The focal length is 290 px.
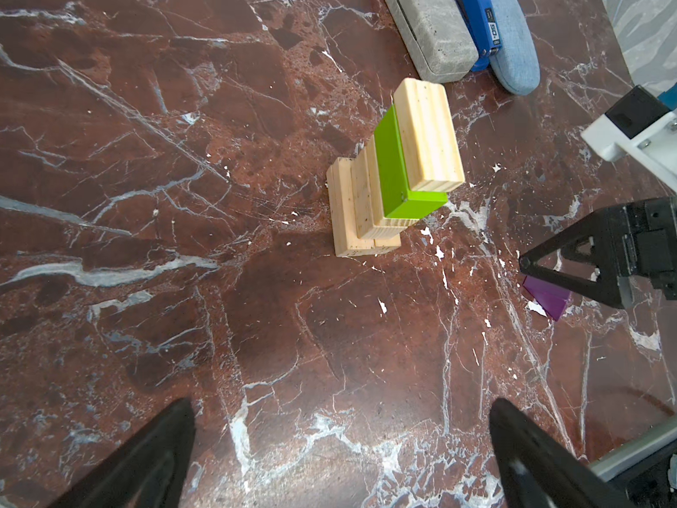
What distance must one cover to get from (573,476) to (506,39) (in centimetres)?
44.4

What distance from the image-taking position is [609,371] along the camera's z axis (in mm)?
335

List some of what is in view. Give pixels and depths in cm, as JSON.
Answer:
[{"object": "purple block", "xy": [549, 298], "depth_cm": 31.2}, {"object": "lime-green block", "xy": [394, 172], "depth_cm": 17.9}]

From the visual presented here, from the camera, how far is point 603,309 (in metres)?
0.356

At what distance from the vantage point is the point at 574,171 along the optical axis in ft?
1.315

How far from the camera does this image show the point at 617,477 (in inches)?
11.77

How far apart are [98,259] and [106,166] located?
6.4cm

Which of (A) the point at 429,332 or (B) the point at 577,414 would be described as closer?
(A) the point at 429,332

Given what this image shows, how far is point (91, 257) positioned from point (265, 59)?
21.4cm

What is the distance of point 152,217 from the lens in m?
0.216

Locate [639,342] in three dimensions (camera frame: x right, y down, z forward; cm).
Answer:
(38.6, 10.5, 36.6)

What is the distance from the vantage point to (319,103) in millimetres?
285

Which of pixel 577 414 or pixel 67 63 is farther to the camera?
pixel 577 414

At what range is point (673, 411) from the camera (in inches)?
14.03

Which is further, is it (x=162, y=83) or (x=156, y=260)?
(x=162, y=83)

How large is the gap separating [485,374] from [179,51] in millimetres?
388

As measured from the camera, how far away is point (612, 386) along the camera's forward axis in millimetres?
332

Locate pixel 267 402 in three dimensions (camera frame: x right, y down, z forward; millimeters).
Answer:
(-51, 100, 214)
